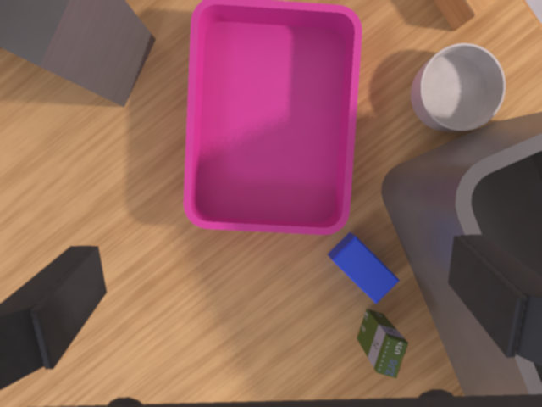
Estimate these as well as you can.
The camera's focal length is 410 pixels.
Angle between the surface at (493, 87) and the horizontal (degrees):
86
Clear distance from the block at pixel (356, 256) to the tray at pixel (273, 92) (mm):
16
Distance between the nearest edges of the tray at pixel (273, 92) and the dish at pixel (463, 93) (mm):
52
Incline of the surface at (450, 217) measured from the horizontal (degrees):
90
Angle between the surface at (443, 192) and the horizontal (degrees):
90
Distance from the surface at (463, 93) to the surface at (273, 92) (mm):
161
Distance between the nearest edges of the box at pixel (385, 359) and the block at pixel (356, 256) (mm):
12
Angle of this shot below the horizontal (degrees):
86
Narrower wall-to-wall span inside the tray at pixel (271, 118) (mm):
118
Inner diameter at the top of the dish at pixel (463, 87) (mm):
65
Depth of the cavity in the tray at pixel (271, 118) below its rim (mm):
35
